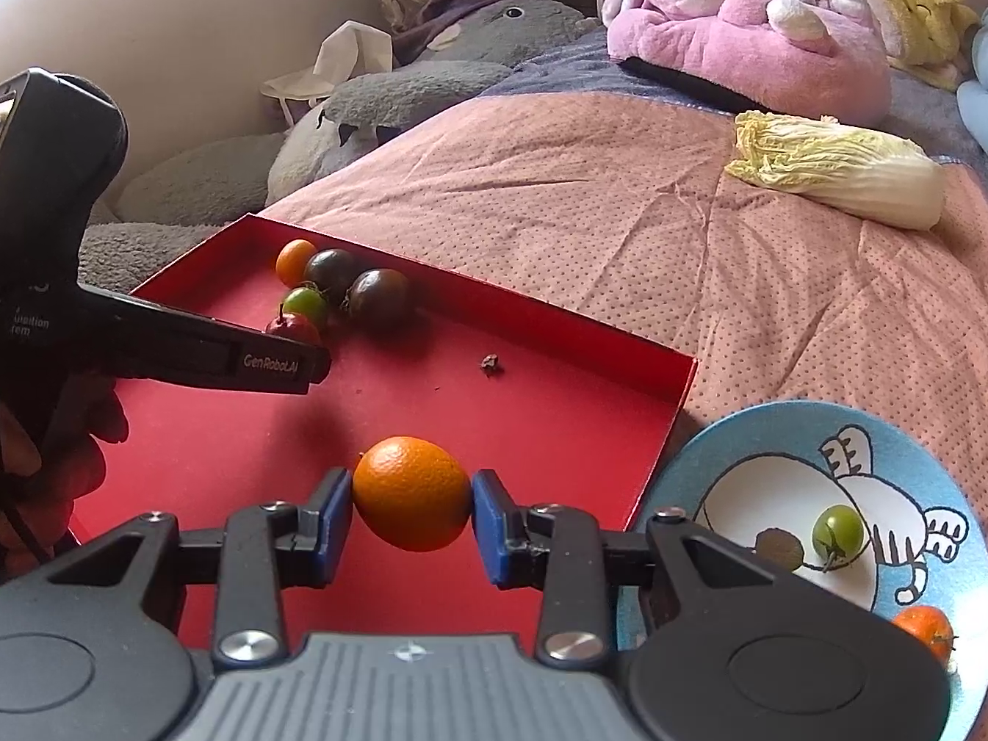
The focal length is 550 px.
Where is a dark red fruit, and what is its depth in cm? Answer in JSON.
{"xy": [333, 269], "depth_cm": 33.1}
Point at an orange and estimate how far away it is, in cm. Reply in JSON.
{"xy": [411, 491], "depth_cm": 12.8}
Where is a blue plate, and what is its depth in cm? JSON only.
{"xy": [770, 465], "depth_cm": 22.0}
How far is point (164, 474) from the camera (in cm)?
27.3
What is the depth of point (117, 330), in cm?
14.0
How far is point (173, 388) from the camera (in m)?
0.318
